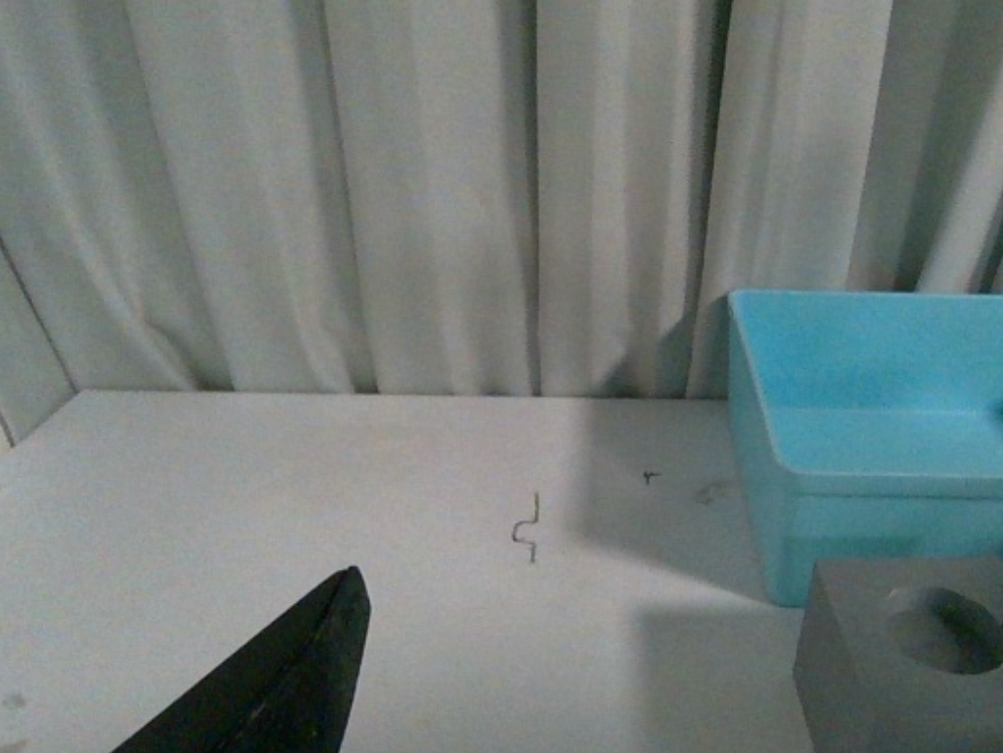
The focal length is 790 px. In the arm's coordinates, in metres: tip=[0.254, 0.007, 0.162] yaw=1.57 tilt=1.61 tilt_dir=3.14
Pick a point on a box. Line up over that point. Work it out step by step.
Box: pixel (954, 500)
Where the gripper would land: below the image
Offset right in the image ≈ 0.178 m
Offset up in the image ≈ 0.250 m
Image right, in the arm's axes = (cos(yaw), sin(yaw)) = (cos(1.57), sin(1.57)) = (0.001, 1.000)
Image up, in the arm's axes = (-sin(yaw), cos(yaw)) = (-1.000, 0.001)
Move = offset right · image right + offset up · image up = 0.178 · (0.001, 1.000) + 0.250 · (-1.000, 0.001) = (-0.250, 0.178) m
New position = tip + move = (0.254, 0.007) + (-0.250, 0.178) = (0.004, 0.185) m
Distance to move = √((-0.250)² + 0.178²) = 0.307 m
Lined up before the move (within 0.02 m)? 0.307 ≥ 0.02, so no
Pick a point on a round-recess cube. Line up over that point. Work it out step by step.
Round-recess cube: pixel (915, 718)
Where the gripper would land: below the image
Offset right in the image ≈ 0.117 m
Offset up in the image ≈ 0.127 m
Image right, in the arm's axes = (cos(yaw), sin(yaw)) = (cos(1.57), sin(1.57)) = (0.001, 1.000)
Image up, in the arm's axes = (-sin(yaw), cos(yaw)) = (-1.000, 0.001)
Move = offset right · image right + offset up · image up = 0.117 · (0.001, 1.000) + 0.127 · (-1.000, 0.001) = (-0.127, 0.117) m
New position = tip + move = (0.254, 0.007) + (-0.127, 0.117) = (0.127, 0.124) m
Distance to move = √((-0.127)² + 0.117²) = 0.173 m
Lined up before the move (within 0.02 m)? 0.173 ≥ 0.02, so no
